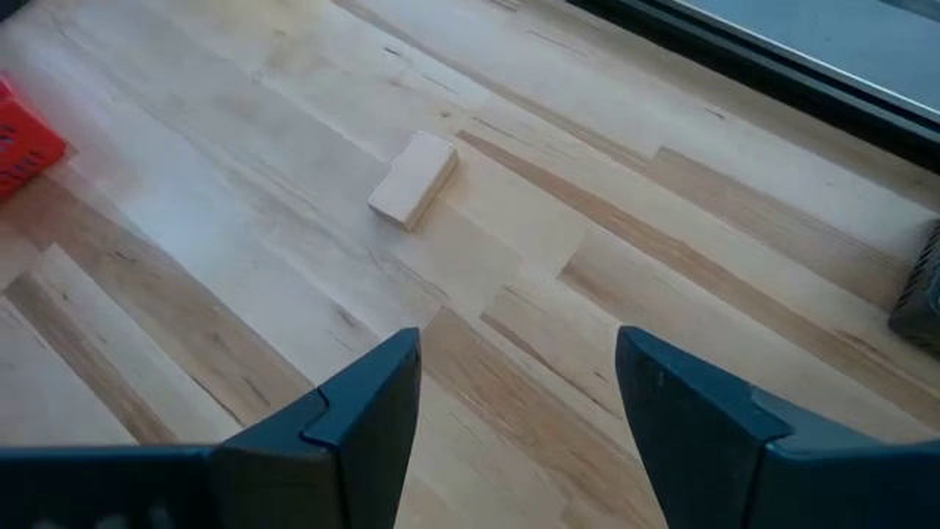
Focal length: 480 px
> aim check on the tan block located at (414, 178), tolerance 2 cm
True or false?
False.
> How far ahead along the tool axis is the tan block located at (414, 178) from the TCP, in centimeters? Round it.
20 cm.
